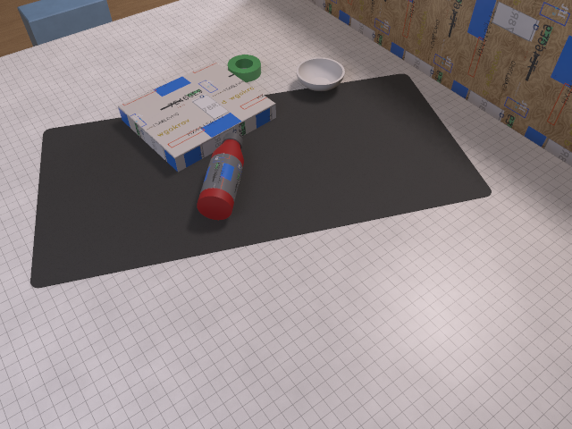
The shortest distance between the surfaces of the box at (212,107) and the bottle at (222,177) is 0.9 centimetres.
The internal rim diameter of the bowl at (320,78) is 7.6 centimetres.
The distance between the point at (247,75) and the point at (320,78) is 13.0 centimetres.
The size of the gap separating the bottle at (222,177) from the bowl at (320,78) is 17.3 centimetres.
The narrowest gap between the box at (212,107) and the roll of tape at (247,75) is 1.4 centimetres.
